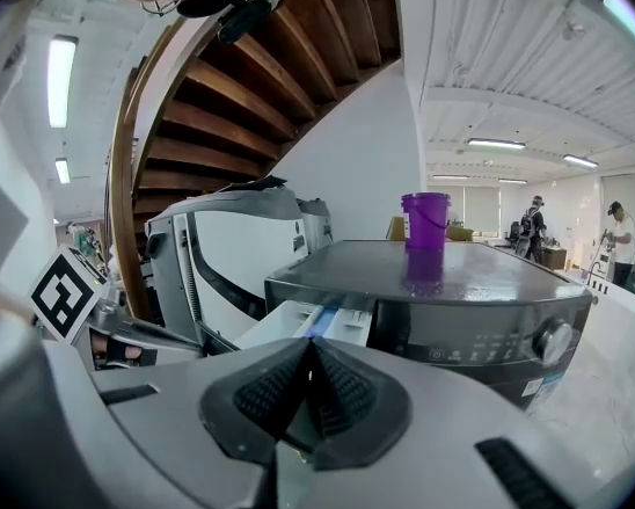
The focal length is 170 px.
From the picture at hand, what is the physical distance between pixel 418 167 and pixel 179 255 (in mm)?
1768

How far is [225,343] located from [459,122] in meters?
3.788

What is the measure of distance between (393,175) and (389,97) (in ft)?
2.478

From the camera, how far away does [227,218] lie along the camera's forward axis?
1.646 feet

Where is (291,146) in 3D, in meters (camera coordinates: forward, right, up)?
(1.594, -0.266, 1.094)

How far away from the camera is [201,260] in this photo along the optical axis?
52.8 centimetres

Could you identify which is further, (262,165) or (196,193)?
(262,165)

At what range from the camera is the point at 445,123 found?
6.905 feet

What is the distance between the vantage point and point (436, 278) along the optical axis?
267mm

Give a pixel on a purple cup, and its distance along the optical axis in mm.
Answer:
(427, 217), 481 mm

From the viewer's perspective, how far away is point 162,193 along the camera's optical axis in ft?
3.754

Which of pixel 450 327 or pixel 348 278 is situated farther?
pixel 348 278

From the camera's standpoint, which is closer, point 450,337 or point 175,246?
point 450,337

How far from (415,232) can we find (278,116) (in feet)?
4.931

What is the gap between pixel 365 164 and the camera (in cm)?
143.9

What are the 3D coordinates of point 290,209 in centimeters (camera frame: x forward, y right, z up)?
(68.5, -11.0, 18.2)

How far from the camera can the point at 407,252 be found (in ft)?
1.588

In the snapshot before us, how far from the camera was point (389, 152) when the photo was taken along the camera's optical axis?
134.9cm
